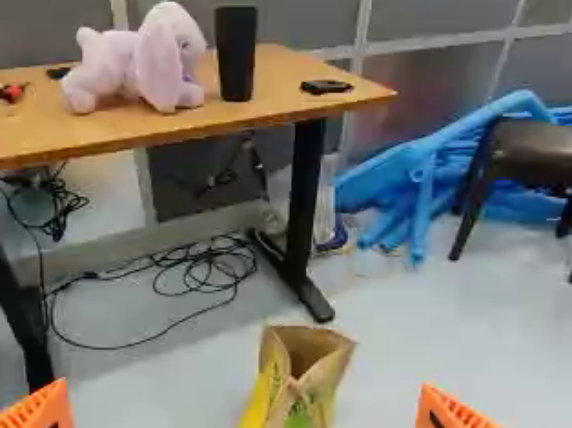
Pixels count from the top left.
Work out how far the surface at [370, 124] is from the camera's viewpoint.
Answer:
It's about 2.01 m away.
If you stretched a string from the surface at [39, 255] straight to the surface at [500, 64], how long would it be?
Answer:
Close to 2.17 m.
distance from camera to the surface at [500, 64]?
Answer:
Roughly 2.30 m from the viewpoint.
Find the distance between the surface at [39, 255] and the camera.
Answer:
1.42 m from the camera.
